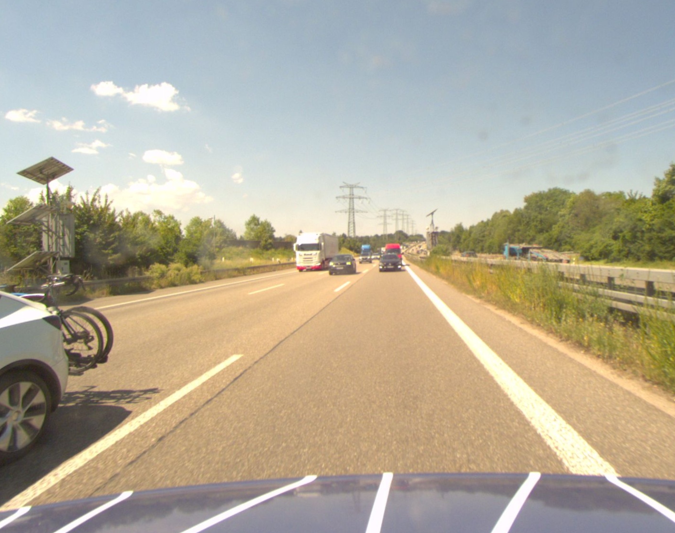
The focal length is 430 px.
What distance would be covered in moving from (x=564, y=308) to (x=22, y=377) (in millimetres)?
8024

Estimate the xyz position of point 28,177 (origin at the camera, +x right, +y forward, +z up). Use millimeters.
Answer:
(-13588, 21272, 4011)

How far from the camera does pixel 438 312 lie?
11.5m

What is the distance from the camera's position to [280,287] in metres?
23.3

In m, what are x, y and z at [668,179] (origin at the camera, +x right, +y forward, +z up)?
(34.71, 41.21, 9.12)

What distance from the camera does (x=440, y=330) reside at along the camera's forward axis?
9118 millimetres

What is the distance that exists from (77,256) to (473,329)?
79.3 ft

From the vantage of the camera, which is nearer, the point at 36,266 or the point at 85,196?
the point at 36,266

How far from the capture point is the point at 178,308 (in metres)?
15.7

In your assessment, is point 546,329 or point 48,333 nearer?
point 48,333

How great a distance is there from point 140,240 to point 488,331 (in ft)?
97.2

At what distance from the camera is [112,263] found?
89.3 ft

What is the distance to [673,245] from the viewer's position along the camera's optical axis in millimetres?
37376

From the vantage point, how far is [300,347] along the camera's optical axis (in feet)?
26.7

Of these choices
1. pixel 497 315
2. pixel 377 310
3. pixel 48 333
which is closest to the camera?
pixel 48 333

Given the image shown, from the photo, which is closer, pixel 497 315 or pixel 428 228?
pixel 497 315

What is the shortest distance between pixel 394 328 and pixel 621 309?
448 centimetres

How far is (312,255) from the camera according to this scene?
43.1 m

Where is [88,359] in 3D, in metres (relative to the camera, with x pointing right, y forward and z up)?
(-2.76, 5.32, -1.04)

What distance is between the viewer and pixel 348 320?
36.4 feet

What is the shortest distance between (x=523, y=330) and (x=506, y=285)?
2.94 meters

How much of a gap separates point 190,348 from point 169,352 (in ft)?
1.19

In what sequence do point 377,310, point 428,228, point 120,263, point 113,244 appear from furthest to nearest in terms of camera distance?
point 428,228
point 113,244
point 120,263
point 377,310
